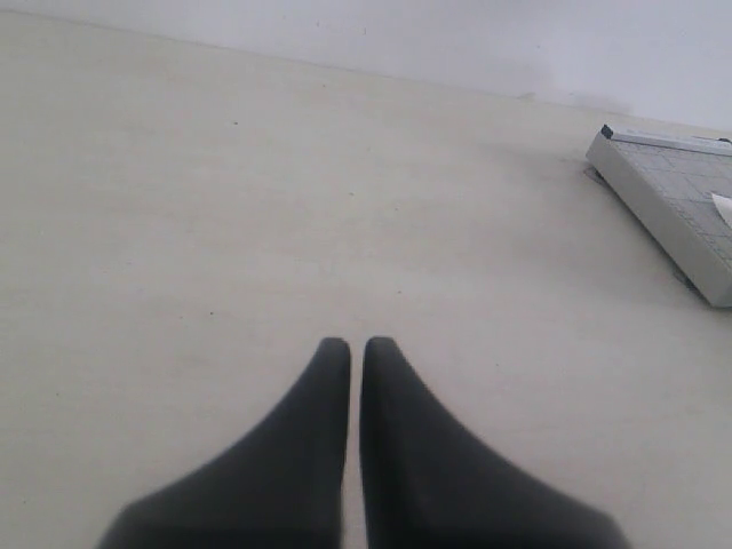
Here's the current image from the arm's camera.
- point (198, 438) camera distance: 273 mm
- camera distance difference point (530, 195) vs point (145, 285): 183 mm
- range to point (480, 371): 343 mm
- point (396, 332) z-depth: 353 mm
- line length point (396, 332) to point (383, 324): 10 mm
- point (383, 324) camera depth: 355 mm
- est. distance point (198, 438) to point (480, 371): 171 mm
